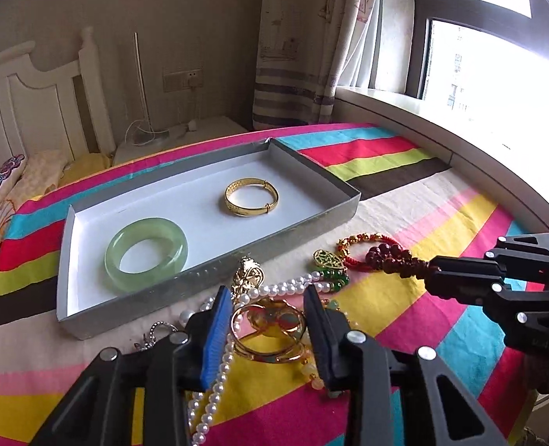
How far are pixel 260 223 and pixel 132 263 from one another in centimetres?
13.0

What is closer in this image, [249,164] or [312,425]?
[312,425]

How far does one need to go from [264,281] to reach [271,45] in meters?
0.824

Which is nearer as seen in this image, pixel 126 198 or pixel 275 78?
pixel 126 198

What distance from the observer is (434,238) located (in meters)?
0.234

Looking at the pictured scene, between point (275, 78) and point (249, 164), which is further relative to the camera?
point (275, 78)

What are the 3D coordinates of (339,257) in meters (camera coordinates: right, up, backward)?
(0.057, -0.030, -0.206)

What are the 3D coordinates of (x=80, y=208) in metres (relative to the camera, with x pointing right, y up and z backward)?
(-0.233, 0.021, -0.223)

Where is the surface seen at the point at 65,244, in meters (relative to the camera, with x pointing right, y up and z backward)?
(-0.208, -0.019, -0.174)

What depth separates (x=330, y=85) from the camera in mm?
583

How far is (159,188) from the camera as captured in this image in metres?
0.277

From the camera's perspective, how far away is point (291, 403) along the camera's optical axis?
0.382ft

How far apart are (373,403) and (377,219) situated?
231mm

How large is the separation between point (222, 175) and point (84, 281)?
212 millimetres

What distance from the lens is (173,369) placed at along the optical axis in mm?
59

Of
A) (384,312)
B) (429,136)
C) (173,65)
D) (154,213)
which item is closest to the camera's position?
(384,312)

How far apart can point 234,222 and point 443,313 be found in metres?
0.218

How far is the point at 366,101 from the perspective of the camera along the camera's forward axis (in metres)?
0.561

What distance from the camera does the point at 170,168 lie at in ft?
0.917

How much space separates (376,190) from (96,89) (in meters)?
1.012

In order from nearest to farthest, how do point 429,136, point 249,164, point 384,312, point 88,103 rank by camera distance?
point 384,312
point 249,164
point 429,136
point 88,103

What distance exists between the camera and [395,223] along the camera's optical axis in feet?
0.818

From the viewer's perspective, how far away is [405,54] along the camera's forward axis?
665 millimetres
